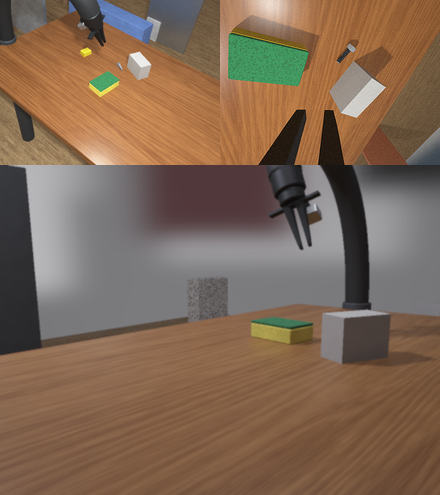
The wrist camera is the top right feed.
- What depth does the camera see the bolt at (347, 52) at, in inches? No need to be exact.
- 11in.
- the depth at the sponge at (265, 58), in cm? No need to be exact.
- 21cm.
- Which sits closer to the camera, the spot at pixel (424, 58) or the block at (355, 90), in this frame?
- The block at (355, 90).
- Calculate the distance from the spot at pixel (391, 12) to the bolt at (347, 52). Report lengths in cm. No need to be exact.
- 12cm.
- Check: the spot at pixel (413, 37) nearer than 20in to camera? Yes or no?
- Yes.
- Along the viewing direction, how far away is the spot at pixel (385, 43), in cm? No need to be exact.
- 32cm.
